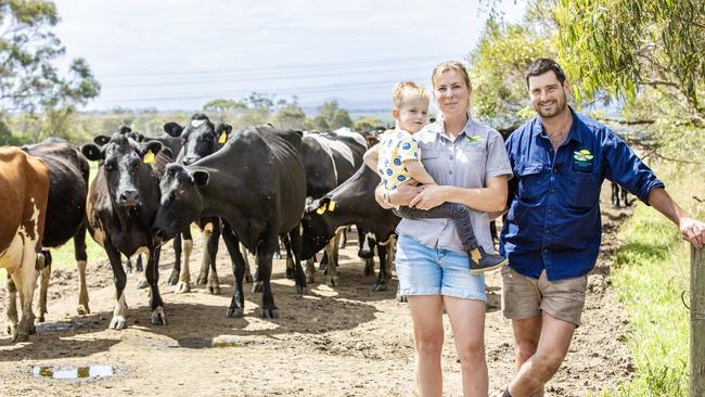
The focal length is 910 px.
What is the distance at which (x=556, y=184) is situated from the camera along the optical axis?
5.14 metres

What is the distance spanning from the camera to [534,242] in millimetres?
5215

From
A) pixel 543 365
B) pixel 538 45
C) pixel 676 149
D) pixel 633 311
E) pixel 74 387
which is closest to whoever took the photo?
pixel 543 365

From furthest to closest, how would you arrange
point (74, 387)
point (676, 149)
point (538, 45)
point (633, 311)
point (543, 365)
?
1. point (538, 45)
2. point (676, 149)
3. point (633, 311)
4. point (74, 387)
5. point (543, 365)

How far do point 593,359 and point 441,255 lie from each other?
3549mm

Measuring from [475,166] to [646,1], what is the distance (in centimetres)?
317

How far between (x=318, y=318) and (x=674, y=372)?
491 cm

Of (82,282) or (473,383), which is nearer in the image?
(473,383)

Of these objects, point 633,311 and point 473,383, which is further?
point 633,311

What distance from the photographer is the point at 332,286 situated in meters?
13.2

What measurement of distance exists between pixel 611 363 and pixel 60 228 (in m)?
6.89

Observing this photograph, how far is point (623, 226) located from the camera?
20281mm

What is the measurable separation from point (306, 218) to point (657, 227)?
26.6 feet

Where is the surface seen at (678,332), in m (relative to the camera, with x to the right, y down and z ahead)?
(2.85, 1.17, 7.91)

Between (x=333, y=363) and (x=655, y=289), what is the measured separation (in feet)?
14.7

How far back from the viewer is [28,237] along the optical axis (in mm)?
9773

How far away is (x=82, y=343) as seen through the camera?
930cm

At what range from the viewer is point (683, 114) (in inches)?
576

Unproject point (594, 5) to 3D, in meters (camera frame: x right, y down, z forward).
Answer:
(2.01, -1.59, 7.50)

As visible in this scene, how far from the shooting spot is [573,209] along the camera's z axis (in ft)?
16.9

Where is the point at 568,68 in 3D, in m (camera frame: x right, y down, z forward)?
(1.93, -1.15, 8.07)

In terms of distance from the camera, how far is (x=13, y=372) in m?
7.96

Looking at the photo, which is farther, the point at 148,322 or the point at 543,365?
the point at 148,322
